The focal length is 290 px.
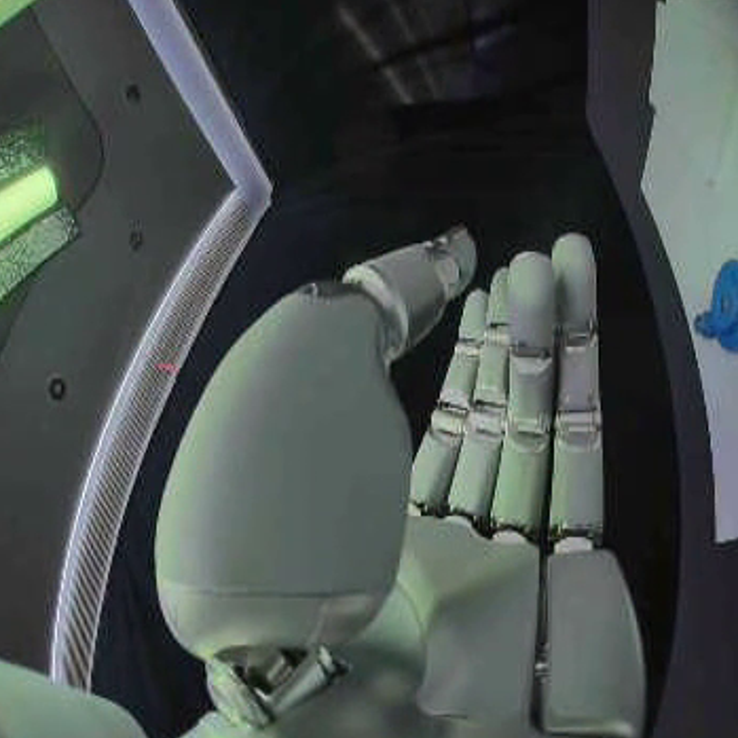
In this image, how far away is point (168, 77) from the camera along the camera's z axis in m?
1.246

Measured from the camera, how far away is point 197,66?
4.618ft

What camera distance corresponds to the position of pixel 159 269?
1441mm

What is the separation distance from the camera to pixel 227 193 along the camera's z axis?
1801mm

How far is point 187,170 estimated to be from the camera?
151.4cm

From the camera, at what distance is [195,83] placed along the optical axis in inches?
56.27

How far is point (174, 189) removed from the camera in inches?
57.51

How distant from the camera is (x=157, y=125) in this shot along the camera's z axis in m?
1.281

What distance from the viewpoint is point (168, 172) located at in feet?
4.618
